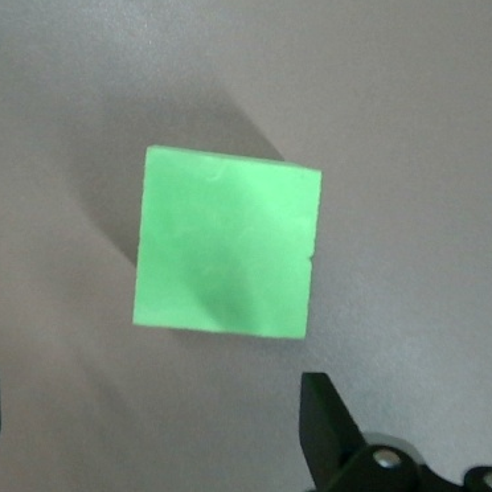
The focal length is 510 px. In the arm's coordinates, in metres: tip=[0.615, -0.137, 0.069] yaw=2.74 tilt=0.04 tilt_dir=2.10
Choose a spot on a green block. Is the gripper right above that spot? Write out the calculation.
Green block: pixel (225, 242)
Going straight down, the gripper lands at: (155, 319)
Error right in the image ≈ 0.026 m
Error up in the image ≈ 0.047 m
Image right, in the arm's axes = (cos(yaw), sin(yaw)) = (cos(2.74), sin(2.74)) = (-0.920, 0.391)
Image up, in the arm's axes = (-sin(yaw), cos(yaw)) = (-0.391, -0.920)
Move = error right × image right + error up × image up = 0.026 × (-0.920, 0.391) + 0.047 × (-0.391, -0.920) = (-0.042, -0.033) m
Goal = tip + move = (0.615, -0.137) + (-0.042, -0.033) = (0.573, -0.170) m
Length of the move = √((-0.042)² + (-0.033)²) = 0.053 m
Lined up (within 0.02 m)? 0.053 ≥ 0.02, so no
